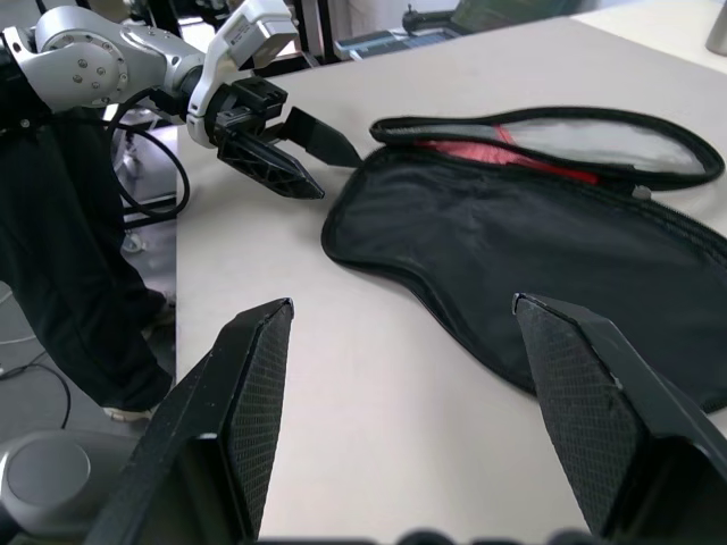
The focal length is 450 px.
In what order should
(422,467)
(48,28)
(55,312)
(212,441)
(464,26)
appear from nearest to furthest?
(212,441)
(422,467)
(48,28)
(55,312)
(464,26)

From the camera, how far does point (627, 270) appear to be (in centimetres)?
27.8

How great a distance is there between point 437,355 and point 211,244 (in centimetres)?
20.6

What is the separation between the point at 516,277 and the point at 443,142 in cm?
13.7

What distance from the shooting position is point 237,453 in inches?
2.51

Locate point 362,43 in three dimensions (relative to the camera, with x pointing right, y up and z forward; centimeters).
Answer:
(0.9, 61.8, 120.9)

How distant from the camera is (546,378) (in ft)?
0.29

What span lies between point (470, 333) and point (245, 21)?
0.27 metres

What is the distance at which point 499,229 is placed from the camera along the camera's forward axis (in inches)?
12.47

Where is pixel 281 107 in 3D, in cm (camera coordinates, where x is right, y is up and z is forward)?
(-6.5, 13.6, 36.9)

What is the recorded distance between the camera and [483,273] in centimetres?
28.8

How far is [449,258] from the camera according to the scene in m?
0.30

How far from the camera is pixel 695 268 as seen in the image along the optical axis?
0.27 metres

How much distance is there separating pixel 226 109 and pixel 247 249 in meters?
0.11

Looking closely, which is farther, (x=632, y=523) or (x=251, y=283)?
(x=251, y=283)

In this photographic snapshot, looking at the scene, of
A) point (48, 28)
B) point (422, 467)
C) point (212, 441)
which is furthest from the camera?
point (48, 28)

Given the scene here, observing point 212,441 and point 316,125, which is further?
point 316,125

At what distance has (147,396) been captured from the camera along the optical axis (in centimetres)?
95.4

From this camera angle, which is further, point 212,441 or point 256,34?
point 256,34

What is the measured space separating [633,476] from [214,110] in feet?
1.17

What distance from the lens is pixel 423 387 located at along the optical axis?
0.25 metres

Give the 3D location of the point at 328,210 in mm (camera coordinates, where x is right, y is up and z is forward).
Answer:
(-25, 49, 361)

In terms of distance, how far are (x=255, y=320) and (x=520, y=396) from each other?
0.19 m
